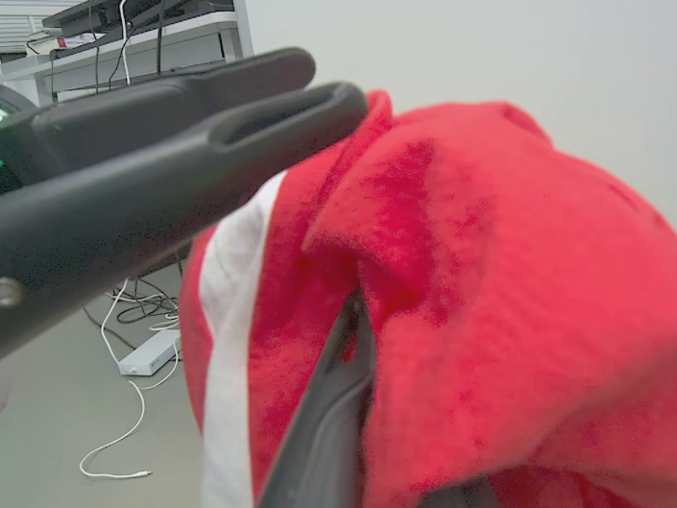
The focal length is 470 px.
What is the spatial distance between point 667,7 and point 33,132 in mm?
595

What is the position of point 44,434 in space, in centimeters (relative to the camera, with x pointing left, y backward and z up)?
(65.1, -106.7, -40.1)

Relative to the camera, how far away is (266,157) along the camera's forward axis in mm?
98

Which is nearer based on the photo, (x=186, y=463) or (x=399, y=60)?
(x=399, y=60)

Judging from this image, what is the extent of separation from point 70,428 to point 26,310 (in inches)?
46.35

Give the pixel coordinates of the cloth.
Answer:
(542, 321)

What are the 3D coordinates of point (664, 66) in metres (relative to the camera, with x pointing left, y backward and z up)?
(-0.355, -0.487, 0.206)

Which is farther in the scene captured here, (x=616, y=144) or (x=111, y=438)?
(x=111, y=438)

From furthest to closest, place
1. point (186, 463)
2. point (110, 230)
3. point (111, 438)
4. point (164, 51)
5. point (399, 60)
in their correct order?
point (164, 51)
point (111, 438)
point (186, 463)
point (399, 60)
point (110, 230)

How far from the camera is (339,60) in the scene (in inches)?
28.66

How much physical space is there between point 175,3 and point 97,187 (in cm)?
109.3

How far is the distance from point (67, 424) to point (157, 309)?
56.1cm

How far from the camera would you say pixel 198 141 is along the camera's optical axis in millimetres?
94

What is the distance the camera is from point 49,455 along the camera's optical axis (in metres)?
0.99

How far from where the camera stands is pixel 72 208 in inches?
3.50

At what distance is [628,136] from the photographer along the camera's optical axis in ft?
1.73

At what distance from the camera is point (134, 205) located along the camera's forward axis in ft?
0.30

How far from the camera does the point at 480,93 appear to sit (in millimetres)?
614
